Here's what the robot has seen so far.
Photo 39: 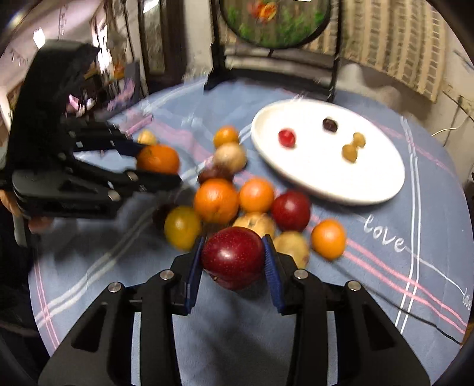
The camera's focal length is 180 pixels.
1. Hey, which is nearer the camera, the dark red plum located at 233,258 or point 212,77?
the dark red plum located at 233,258
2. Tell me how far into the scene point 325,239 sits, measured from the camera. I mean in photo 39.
approximately 14.7 cm
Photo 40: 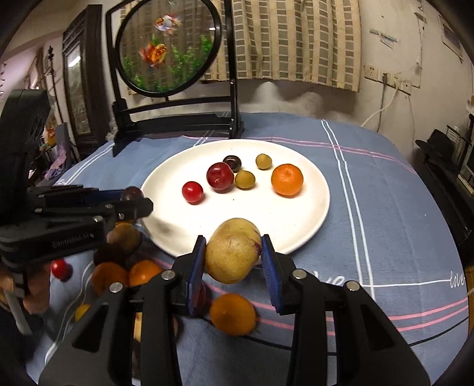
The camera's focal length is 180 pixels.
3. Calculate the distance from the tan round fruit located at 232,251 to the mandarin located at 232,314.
approximately 5.9 cm
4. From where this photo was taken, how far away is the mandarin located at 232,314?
approximately 11.6 cm
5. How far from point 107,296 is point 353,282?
approximately 11.0 cm
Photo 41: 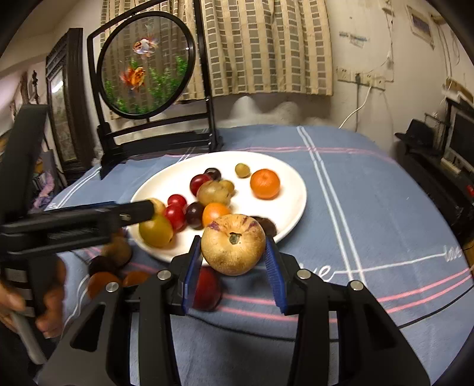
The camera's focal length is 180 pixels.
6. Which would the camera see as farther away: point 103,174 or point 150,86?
point 103,174
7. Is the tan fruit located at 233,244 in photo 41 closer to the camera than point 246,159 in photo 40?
yes
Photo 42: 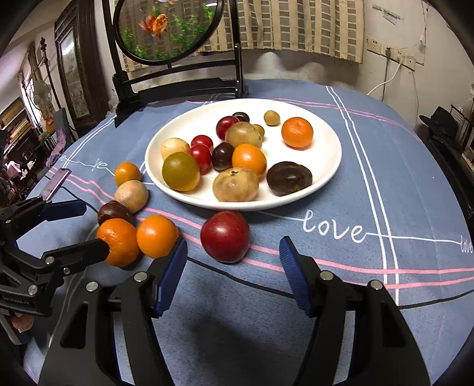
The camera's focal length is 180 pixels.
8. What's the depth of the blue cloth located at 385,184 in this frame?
approximately 17.0 cm
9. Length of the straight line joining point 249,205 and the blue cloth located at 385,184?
approximately 18.1 cm
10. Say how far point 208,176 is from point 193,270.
approximately 10.7 cm
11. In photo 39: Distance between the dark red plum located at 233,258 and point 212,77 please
approximately 53.5 cm
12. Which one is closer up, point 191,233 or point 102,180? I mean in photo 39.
point 102,180
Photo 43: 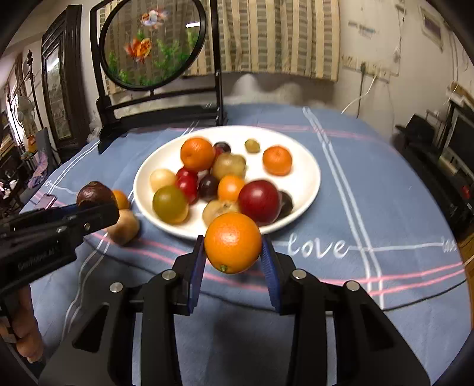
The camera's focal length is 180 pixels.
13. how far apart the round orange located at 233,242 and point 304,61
approximately 88.1 cm
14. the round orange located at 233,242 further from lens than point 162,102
no
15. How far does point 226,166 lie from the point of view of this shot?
approximately 21.6 cm
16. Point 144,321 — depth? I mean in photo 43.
approximately 4.6 cm
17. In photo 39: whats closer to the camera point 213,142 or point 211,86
point 213,142
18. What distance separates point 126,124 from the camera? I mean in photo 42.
approximately 38.3 cm
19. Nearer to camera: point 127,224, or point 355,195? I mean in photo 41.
point 127,224
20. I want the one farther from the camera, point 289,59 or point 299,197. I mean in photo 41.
point 289,59
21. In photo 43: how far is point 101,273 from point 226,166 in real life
approximately 19.8 cm
